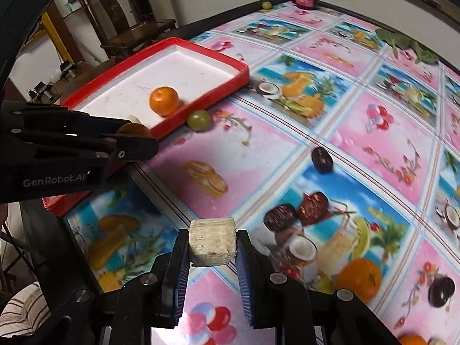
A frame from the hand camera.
Query: After swapping the pale sugarcane chunk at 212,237 with the orange at 360,275, is the pale sugarcane chunk on the right or left side of the orange at 360,275, as seen by the camera?
Result: right
Query: Would shoving the orange at 360,275 rightward bring it closer to the middle of the picture?
Result: no
Query: Making a collage where they overlap and the real depth order is kept, which of the pale sugarcane chunk or the green fruit at 200,121 goes behind?
Result: the green fruit
